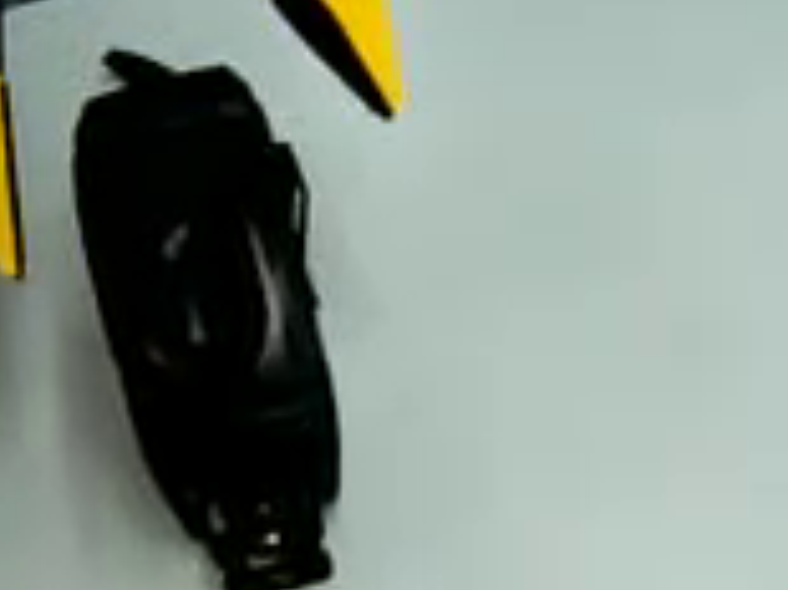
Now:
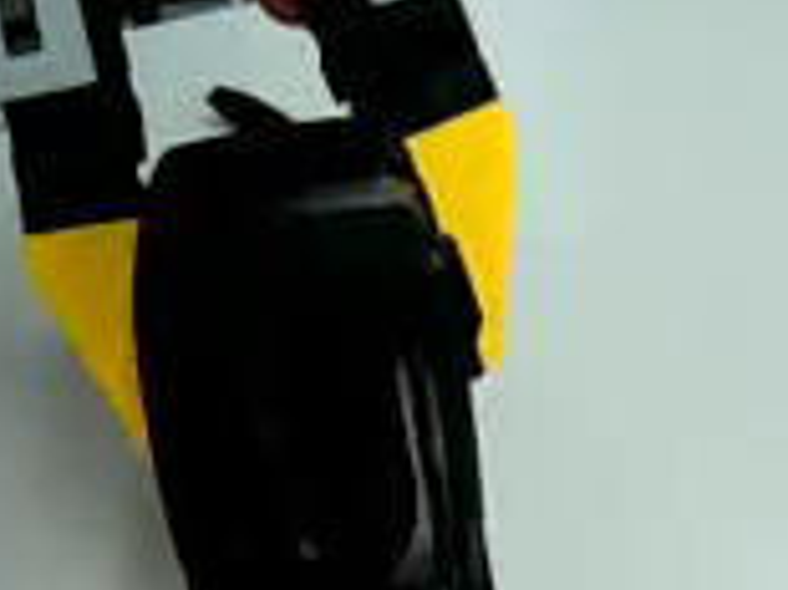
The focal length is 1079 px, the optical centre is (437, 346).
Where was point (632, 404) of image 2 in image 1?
[444, 270]
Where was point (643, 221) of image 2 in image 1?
[457, 134]
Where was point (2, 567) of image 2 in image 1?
out of view
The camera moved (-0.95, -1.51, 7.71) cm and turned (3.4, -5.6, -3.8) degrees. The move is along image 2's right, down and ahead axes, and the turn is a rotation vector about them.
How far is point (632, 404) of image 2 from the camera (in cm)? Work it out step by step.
In image 1: (444, 270)
Lens distortion: small
With the camera's turn undone = (444, 270) rotated by (-3.4, 5.6, 3.8) degrees = (553, 338)
Disparity in x = 553 − 632 = -79 px
Pixels from centre = 553 − 437 = 116 px
Depth = (focal length × move right − pixels from centre × move ahead) ÷ disparity = (1079 × (-0.95) − 116 × 7.71) ÷ (-79) = (-1025.05 − 894.36) ÷ (-79) = -1919.41 ÷ (-79) = 24.3 cm
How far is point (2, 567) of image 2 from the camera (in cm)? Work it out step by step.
In image 1: out of view, so can't triangulate
Depth ≈ 21.3 cm
